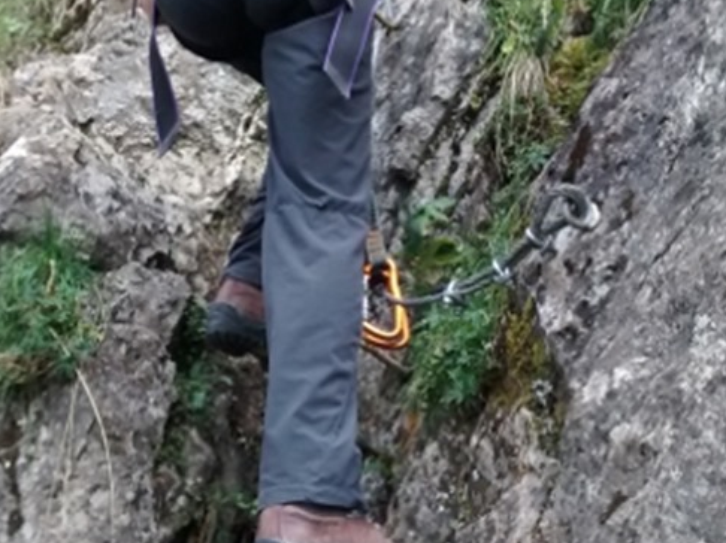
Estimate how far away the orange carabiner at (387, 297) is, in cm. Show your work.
Endpoints: (386, 257), (386, 352)
Physical span ≈ 23.2 cm
Span in pixels = 352 − 257 = 95 px
Focal length ≈ 1730 px
Distance from the camera = focal length × physical span / span in pixels = 1730 × 23.2 / 95 = 422.5 cm
